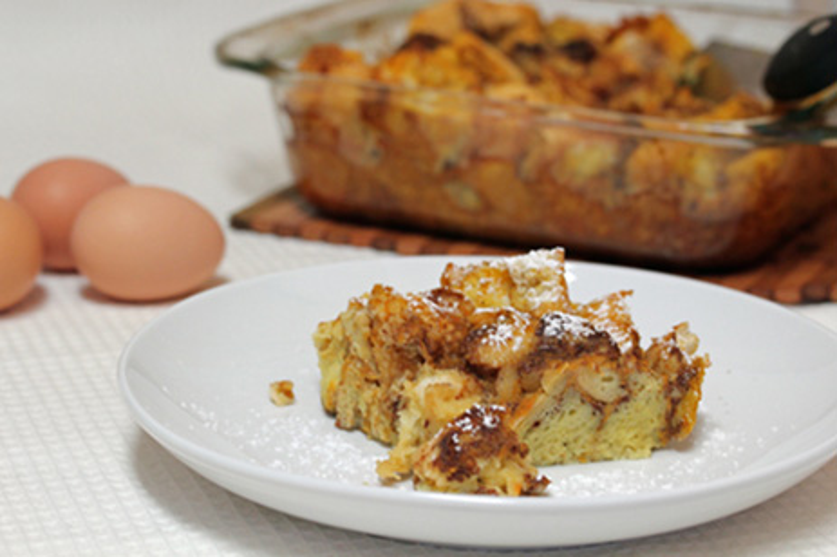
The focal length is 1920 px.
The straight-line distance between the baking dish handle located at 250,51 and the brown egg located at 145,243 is 16.5 cm.
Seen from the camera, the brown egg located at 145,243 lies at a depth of 72.9 cm.
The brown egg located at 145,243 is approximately 4.4 cm in width.
